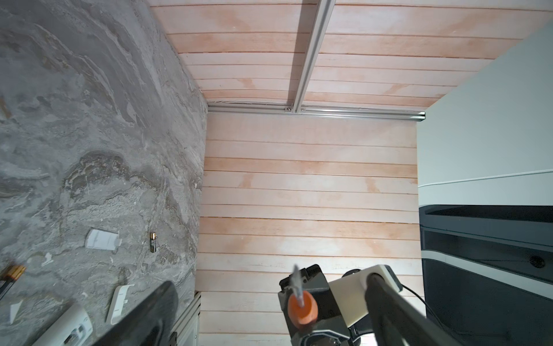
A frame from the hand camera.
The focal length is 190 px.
depth to point x=75, y=268 (cm) = 27
distance from camera to point x=192, y=243 (cm) = 69
estimated depth of point x=364, y=183 (cm) = 85
measured distance point x=270, y=70 to point x=385, y=190 (cm) = 67
distance from camera to point x=52, y=103 (cm) = 23
distance from camera to point x=155, y=205 (cm) = 45
3D distance between point x=364, y=183 and point x=155, y=205 (cm) = 79
farther target (point x=385, y=190, point x=270, y=70) = point x=385, y=190
